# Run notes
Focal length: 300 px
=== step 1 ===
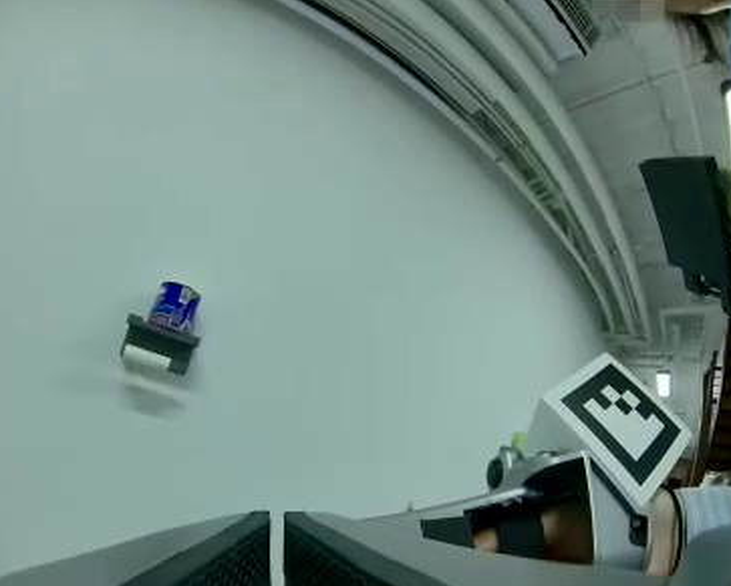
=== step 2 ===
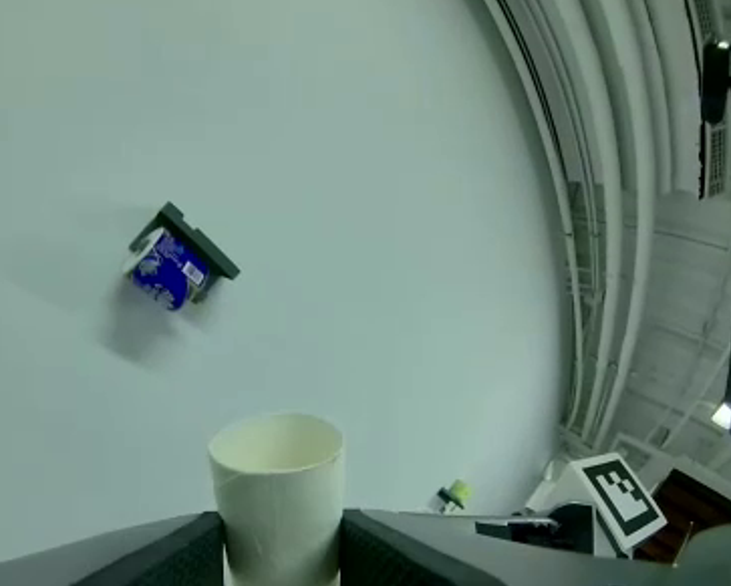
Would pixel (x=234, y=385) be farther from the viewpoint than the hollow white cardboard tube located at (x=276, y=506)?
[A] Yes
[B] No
A
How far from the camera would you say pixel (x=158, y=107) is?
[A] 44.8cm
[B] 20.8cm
A
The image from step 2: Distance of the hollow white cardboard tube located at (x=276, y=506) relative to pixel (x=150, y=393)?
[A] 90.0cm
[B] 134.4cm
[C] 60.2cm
C
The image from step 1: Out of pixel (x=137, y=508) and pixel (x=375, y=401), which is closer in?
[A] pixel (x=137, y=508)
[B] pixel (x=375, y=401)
A
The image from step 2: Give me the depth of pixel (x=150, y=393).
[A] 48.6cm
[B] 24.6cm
A
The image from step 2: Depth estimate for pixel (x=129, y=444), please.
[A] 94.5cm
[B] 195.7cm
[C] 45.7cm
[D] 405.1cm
C
